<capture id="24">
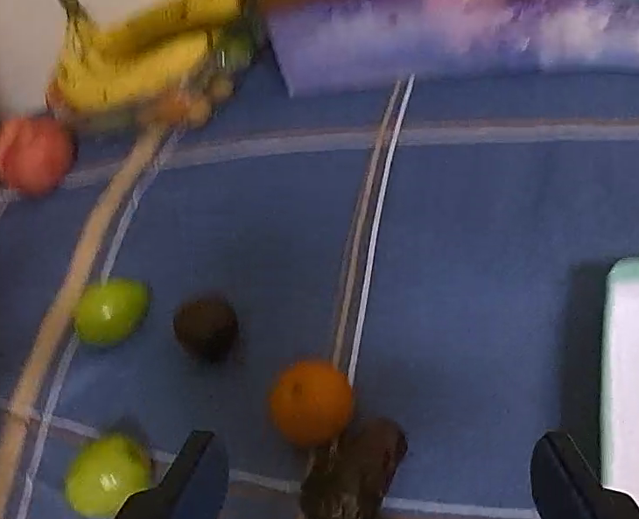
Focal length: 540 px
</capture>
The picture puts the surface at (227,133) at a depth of 419 mm.
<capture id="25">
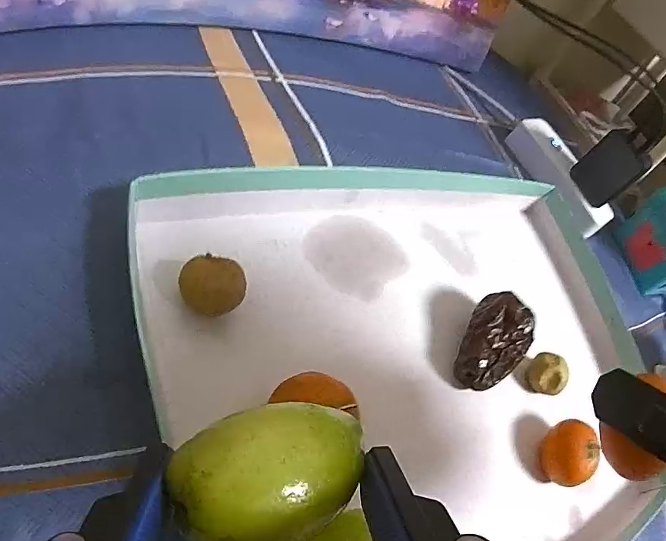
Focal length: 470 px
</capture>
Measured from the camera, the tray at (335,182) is 237 mm away.
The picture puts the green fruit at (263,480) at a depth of 90 mm.
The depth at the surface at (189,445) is 96 mm.
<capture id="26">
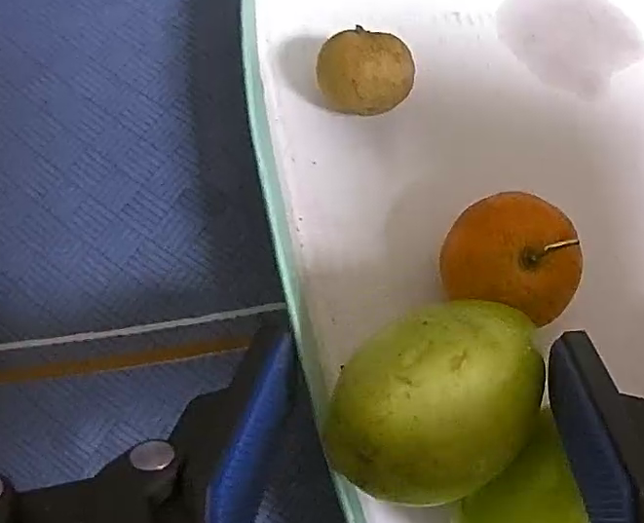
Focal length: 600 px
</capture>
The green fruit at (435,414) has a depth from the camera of 98 mm.
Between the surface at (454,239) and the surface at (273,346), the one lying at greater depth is the surface at (454,239).
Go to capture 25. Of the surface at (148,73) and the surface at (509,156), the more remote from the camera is the surface at (509,156).
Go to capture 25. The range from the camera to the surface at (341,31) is 374 mm.
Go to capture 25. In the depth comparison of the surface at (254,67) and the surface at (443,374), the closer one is the surface at (443,374).
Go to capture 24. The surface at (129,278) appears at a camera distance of 353 mm.
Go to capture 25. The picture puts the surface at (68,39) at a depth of 261 mm.
